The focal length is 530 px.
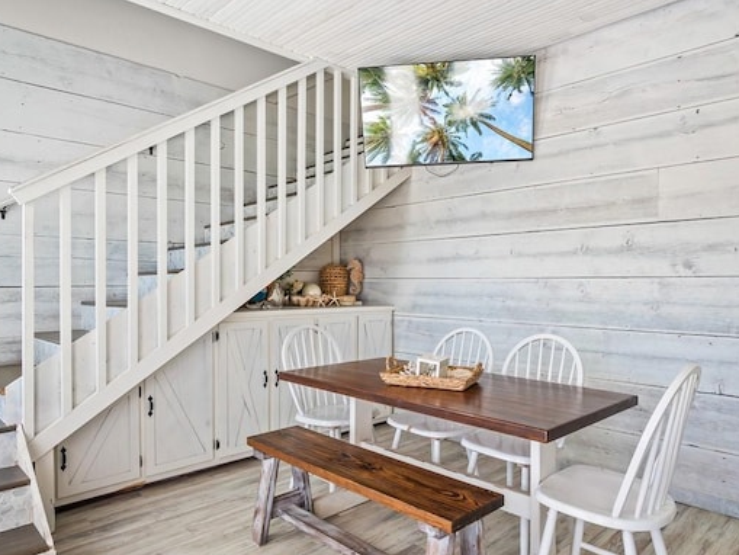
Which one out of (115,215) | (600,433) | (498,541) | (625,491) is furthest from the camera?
(115,215)

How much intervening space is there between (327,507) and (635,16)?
10.4 feet

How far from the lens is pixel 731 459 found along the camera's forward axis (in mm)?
2594

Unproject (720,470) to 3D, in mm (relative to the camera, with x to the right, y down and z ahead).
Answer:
(1822, 997, 2623)

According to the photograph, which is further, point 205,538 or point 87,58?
point 87,58

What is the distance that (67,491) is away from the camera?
9.09 ft

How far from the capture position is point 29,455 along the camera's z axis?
8.12 feet

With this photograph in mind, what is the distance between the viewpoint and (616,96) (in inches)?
120

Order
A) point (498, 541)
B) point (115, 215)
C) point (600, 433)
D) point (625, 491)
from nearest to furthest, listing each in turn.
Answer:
point (625, 491), point (498, 541), point (600, 433), point (115, 215)

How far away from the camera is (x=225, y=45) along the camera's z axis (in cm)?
422

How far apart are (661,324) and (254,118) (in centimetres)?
344

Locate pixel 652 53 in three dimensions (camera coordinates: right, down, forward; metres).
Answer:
(1.60, -1.27, 2.91)

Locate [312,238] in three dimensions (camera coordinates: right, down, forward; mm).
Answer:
(-386, -265, 3671)

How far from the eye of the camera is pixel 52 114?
11.2 ft

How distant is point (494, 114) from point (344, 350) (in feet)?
6.59

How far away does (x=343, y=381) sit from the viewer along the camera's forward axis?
8.18 ft

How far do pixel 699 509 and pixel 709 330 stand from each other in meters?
0.95

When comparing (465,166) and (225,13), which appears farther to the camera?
(465,166)

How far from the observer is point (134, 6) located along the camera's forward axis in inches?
147

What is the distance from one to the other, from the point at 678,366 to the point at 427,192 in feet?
7.16

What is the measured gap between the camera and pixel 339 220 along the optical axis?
384 cm

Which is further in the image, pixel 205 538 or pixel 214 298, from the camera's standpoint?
pixel 214 298

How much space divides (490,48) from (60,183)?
8.69ft
